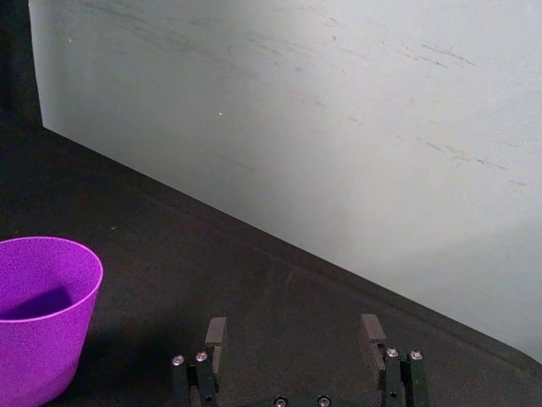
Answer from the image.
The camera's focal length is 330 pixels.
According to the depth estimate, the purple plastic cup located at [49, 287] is 211 mm from the camera.
